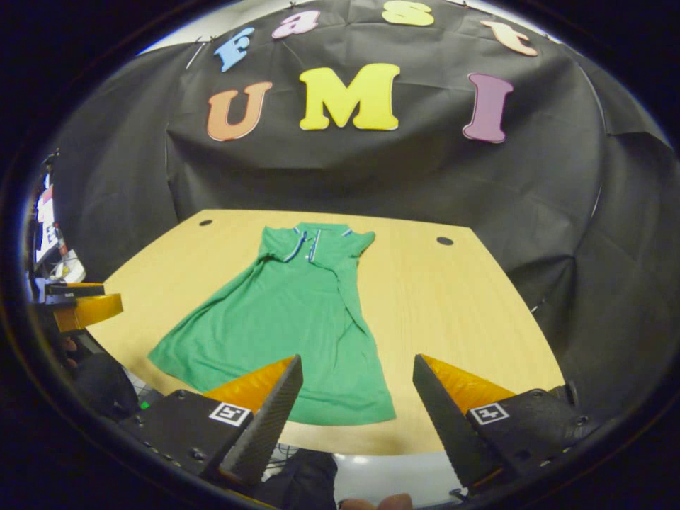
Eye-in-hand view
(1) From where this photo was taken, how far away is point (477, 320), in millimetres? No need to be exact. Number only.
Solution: 371
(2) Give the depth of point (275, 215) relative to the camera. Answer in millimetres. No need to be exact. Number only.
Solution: 813
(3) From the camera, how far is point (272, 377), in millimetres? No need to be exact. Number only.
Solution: 111
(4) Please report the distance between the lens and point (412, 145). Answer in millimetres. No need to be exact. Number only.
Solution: 638
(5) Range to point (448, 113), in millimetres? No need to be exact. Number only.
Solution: 516
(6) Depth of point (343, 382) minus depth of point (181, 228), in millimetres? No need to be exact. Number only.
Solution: -447
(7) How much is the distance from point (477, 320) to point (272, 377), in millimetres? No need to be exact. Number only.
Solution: 412
